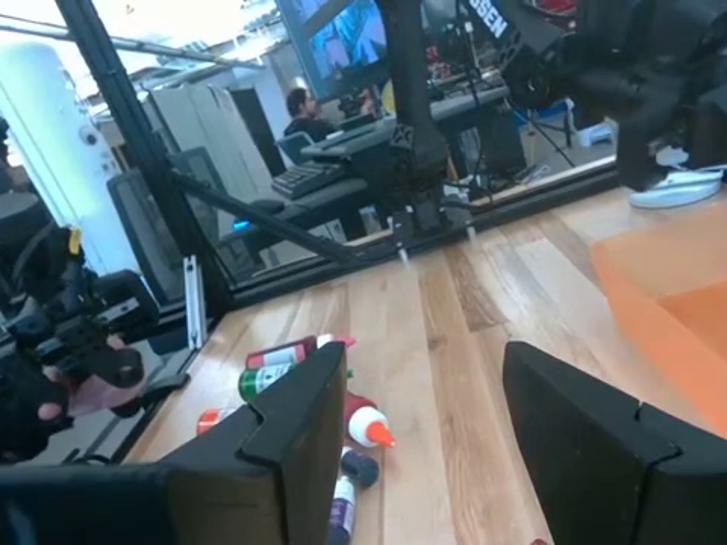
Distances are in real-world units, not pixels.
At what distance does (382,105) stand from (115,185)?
1.277m

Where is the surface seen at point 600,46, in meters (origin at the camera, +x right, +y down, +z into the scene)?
(0.204, -0.195, 0.417)

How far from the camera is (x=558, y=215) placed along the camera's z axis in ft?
2.263

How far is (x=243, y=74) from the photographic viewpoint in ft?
14.973

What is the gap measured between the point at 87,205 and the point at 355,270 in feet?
12.285

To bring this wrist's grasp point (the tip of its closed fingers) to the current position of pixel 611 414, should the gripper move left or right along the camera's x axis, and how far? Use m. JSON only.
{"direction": "right", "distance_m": 0.022}

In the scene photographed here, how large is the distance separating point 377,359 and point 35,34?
4490mm

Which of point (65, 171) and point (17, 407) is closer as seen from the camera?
point (17, 407)

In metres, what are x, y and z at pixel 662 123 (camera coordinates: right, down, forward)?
(0.218, -0.109, 0.352)

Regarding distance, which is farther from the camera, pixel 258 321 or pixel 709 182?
pixel 258 321

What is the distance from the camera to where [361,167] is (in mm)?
1132

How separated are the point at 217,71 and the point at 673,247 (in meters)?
4.762

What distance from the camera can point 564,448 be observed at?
78mm

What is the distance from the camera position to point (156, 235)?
7.036 ft

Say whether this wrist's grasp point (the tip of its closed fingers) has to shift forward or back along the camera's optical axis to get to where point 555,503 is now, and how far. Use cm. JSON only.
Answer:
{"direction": "back", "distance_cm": 2.7}

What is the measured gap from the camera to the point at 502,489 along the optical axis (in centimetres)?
29.8

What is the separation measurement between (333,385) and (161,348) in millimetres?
792

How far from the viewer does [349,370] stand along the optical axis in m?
0.496

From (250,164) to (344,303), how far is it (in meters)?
4.314

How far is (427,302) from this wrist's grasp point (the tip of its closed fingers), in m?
0.477

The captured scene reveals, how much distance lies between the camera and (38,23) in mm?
3737

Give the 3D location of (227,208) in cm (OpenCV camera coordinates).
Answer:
(-20.5, -9.7, 75.5)

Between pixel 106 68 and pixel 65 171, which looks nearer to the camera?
pixel 106 68

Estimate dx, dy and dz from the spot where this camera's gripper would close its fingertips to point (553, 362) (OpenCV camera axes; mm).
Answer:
(22, -3, -18)

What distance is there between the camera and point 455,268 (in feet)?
2.117

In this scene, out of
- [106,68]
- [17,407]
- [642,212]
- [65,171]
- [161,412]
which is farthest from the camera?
[65,171]

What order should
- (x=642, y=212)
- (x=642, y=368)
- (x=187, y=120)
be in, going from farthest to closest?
1. (x=187, y=120)
2. (x=642, y=212)
3. (x=642, y=368)
